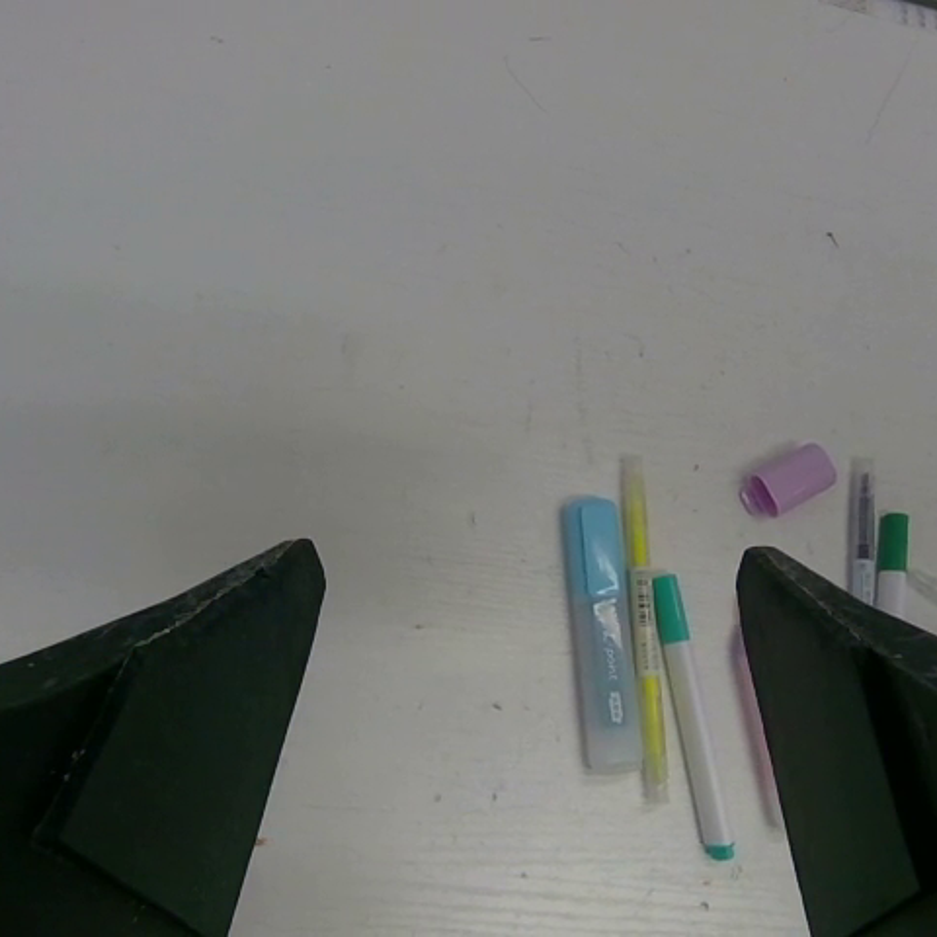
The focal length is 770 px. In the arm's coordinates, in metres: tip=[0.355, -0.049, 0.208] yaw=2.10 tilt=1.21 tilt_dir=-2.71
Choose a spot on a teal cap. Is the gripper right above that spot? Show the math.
Teal cap: at (895, 526)
Spot straight below the gripper: (432, 650)
Error right in the picture ≈ 0.225 m
Error up in the picture ≈ 0.066 m
Picture right, in the arm's axes = (cos(yaw), sin(yaw)) = (cos(2.10), sin(2.10)) = (-0.505, 0.863)
Picture up, in the arm's axes = (-sin(yaw), cos(yaw)) = (-0.863, -0.505)
Move = error right × picture right + error up × picture up = 0.225 × (-0.505, 0.863) + 0.066 × (-0.863, -0.505) = (-0.171, 0.161) m
Target = tip + move = (0.355, -0.049) + (-0.171, 0.161) = (0.184, 0.112) m
Length of the move = √((-0.171)² + 0.161²) = 0.235 m
Lined up (within 0.02 m)? 0.235 ≥ 0.02, so no
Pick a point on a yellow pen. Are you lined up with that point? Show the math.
Yellow pen: at (631, 467)
Spot straight below the gripper: (432, 650)
Error right in the picture ≈ 0.088 m
Error up in the picture ≈ 0.087 m
Picture right, in the arm's axes = (cos(yaw), sin(yaw)) = (cos(2.10), sin(2.10)) = (-0.505, 0.863)
Picture up, in the arm's axes = (-sin(yaw), cos(yaw)) = (-0.863, -0.505)
Move = error right × picture right + error up × picture up = 0.088 × (-0.505, 0.863) + 0.087 × (-0.863, -0.505) = (-0.120, 0.032) m
Target = tip + move = (0.355, -0.049) + (-0.120, 0.032) = (0.235, -0.017) m
Length of the move = √((-0.120)² + 0.032²) = 0.124 m
Lined up (within 0.02 m)? 0.124 ≥ 0.02, so no
